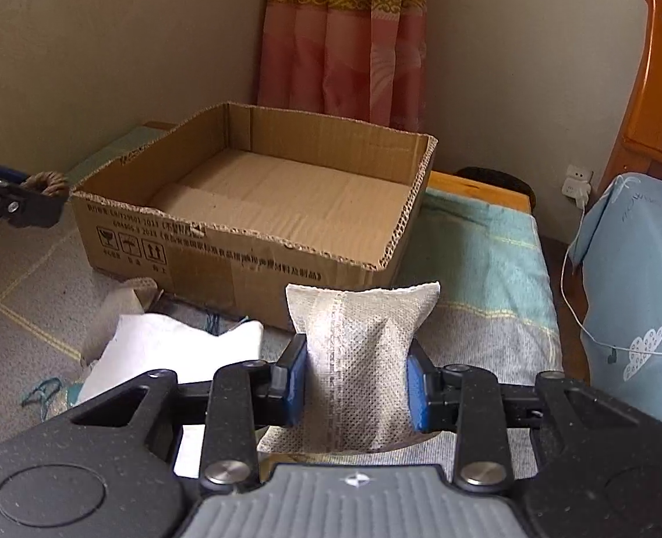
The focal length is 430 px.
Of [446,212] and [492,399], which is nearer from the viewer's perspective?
[492,399]

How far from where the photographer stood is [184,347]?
234 millimetres

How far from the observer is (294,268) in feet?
0.848

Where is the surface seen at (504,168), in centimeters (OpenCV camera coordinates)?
(52.8, -30.4, 122.4)

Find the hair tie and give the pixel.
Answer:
(49,182)

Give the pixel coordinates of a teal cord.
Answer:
(40,395)

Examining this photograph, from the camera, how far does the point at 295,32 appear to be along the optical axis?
0.800m

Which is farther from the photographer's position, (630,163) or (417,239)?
(630,163)

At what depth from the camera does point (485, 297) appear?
1.129 feet

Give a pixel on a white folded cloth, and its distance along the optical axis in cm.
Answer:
(168, 354), 23.0 cm

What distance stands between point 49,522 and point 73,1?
21.88 inches

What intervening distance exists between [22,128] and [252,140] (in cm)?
28.3

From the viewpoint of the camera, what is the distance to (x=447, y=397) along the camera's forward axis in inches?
3.74

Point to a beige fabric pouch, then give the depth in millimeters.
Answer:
(363,342), 131 millimeters

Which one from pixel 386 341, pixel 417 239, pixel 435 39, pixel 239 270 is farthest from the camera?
pixel 435 39

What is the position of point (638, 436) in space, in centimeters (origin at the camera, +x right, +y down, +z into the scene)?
(5.2, 3.0, 5.6)

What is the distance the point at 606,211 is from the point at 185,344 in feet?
3.529

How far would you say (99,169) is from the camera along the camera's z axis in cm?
31.5

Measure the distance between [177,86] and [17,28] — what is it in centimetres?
34.0

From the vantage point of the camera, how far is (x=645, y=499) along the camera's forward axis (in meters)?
0.042

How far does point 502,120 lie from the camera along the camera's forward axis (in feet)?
3.747
